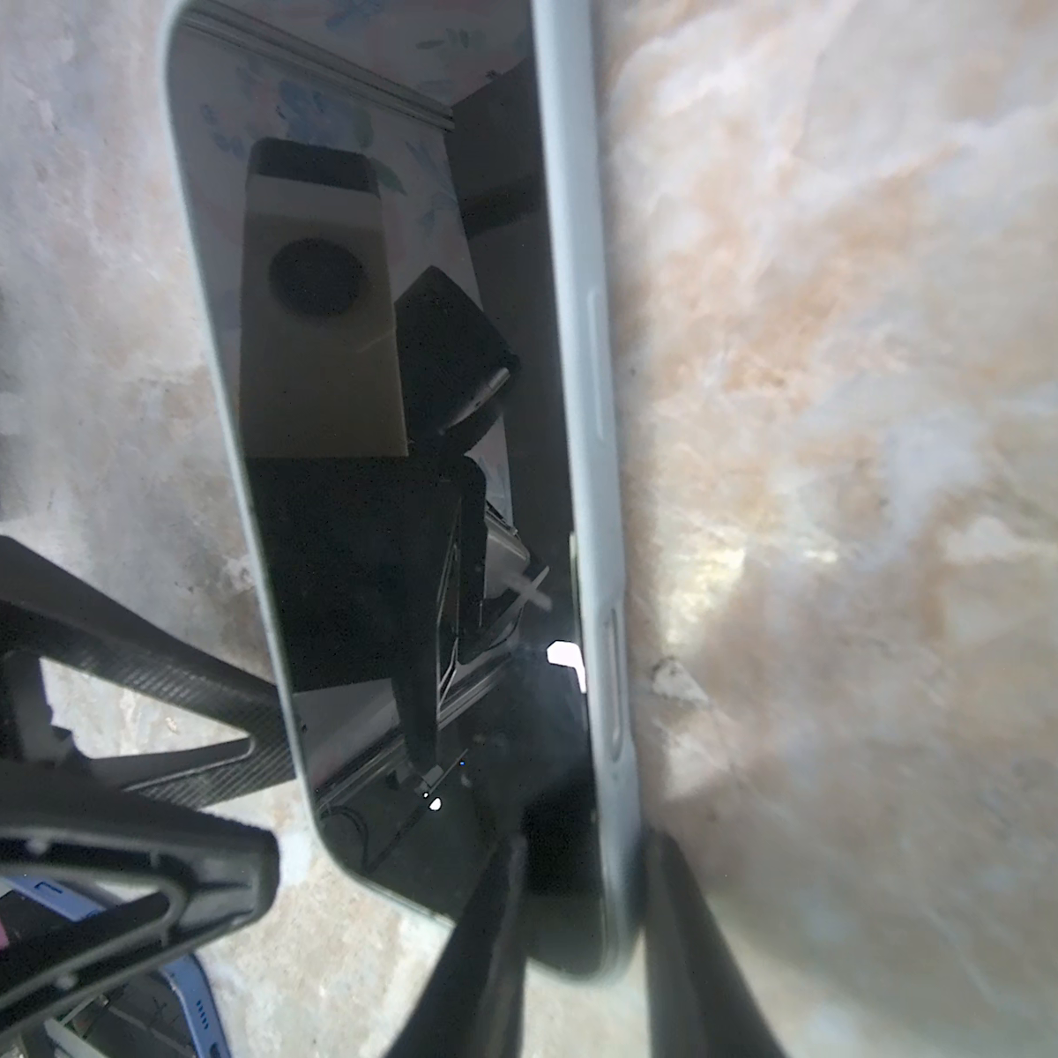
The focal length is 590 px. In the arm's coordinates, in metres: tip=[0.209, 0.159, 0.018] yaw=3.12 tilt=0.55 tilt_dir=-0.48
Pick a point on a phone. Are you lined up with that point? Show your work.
Phone: pixel (386, 141)
Where the gripper would land: (579, 869)
Gap right in the image ≈ -0.029 m
Gap up in the image ≈ 0.101 m
Image right, in the arm's axes = (cos(yaw), sin(yaw)) = (cos(3.12), sin(3.12)) = (-1.000, 0.022)
Image up, in the arm's axes = (-sin(yaw), cos(yaw)) = (-0.022, -1.000)
Move = gap right × image right + gap up × image up = -0.029 × (-1.000, 0.022) + 0.101 × (-0.022, -1.000) = (0.027, -0.102) m
Goal = tip + move = (0.209, 0.159) + (0.027, -0.102) = (0.236, 0.057) m
Distance to move = √(0.027² + (-0.102)²) = 0.106 m
Lined up (within 0.02 m)? 0.106 ≥ 0.02, so no
